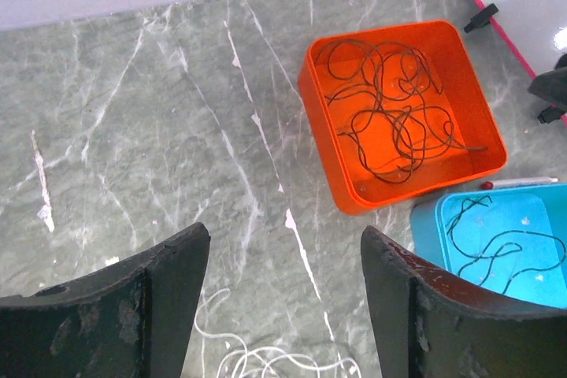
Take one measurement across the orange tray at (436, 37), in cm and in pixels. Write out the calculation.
Real size ≈ 19.3 cm
Edge pixels: (314, 133), (479, 84)
Apparent size = √((479 − 314)² + (133 − 84)²) = 172 px
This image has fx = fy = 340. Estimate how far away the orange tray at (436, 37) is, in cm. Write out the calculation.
Distance from the camera = focal length × real size / apparent size = 340 × 19.3 / 172 = 38.2 cm
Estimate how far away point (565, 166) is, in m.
0.441
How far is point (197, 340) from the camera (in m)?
0.324
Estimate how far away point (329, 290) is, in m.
0.356
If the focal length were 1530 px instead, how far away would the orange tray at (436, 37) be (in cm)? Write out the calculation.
Distance from the camera = focal length × real size / apparent size = 1530 × 19.3 / 172 = 171.7 cm
